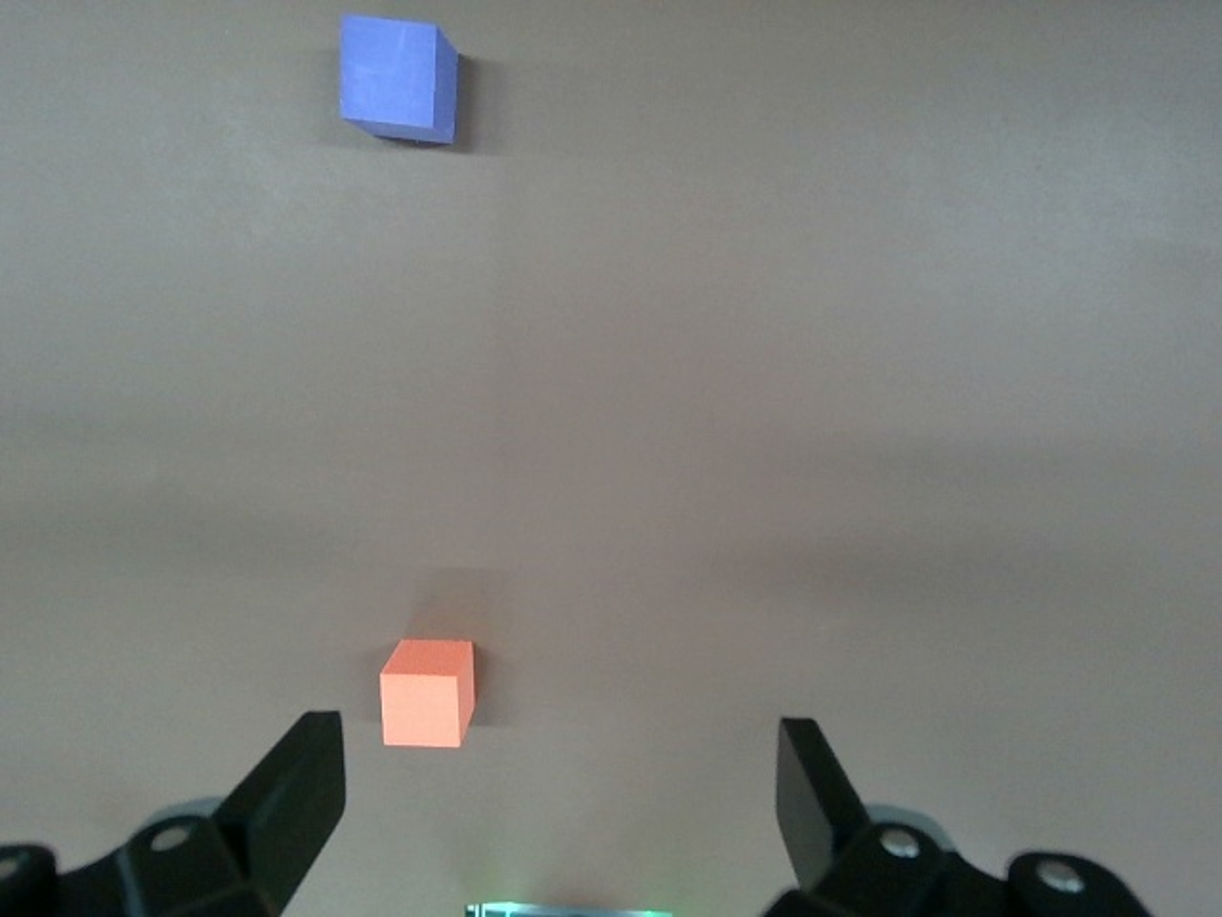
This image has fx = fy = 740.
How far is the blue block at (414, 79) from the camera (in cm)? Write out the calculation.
Real size ≈ 7.5 cm
Opposite edges: (340, 76), (456, 82)
Size in the image = sqrt((456 - 340)^2 + (82 - 76)^2) = 116 px
Depth = focal length * real size / size in the image = 740 * 7.5 / 116 = 47.8 cm
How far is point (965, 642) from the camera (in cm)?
62.0
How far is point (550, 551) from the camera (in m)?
0.601
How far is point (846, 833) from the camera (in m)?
0.114
